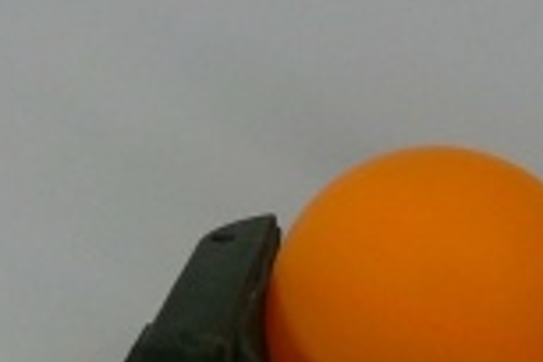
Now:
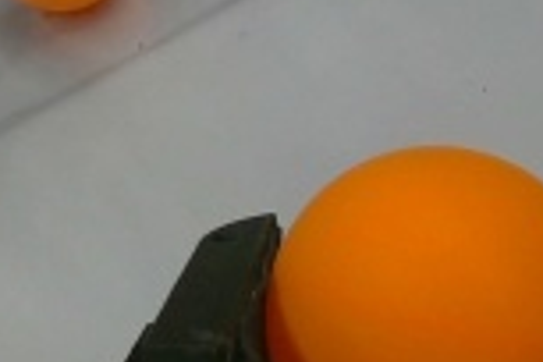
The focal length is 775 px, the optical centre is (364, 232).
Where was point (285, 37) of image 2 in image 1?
out of view
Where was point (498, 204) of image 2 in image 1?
moved
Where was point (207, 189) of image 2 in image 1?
out of view
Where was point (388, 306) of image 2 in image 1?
moved
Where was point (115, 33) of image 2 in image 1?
out of view
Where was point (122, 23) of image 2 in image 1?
out of view
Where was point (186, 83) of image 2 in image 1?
out of view
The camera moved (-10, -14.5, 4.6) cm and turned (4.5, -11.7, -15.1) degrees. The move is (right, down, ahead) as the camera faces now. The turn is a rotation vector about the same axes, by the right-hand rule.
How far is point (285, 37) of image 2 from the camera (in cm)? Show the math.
In image 1: out of view, so can't triangulate
Depth by eye ≈ 23.0 cm
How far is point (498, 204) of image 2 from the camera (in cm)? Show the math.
In image 1: it moved, so can't triangulate
Depth by eye ≈ 7.0 cm
